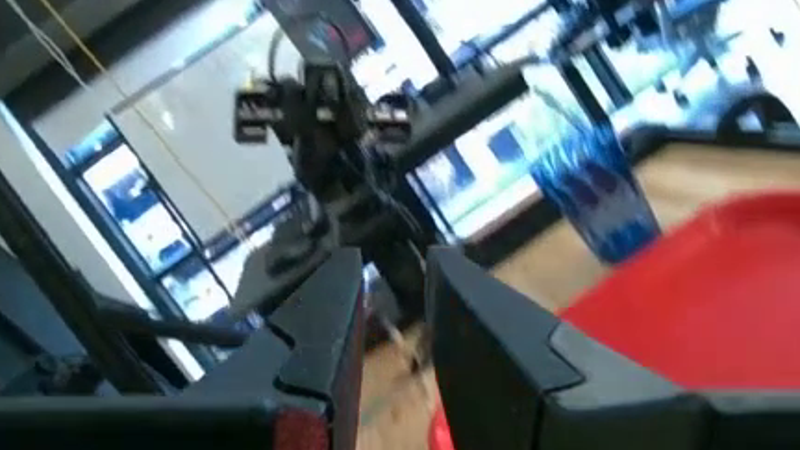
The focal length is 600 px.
The side offset from the fingertips to the tray @ (769, 299) works out to 28.6 centimeters to the right.
The gripper's vertical error to the tray @ (769, 299), expressed in its own frame, is 17.5 centimeters down.
The fingertips would draw level with the tray @ (769, 299) after a forward move of 26.0 centimeters.
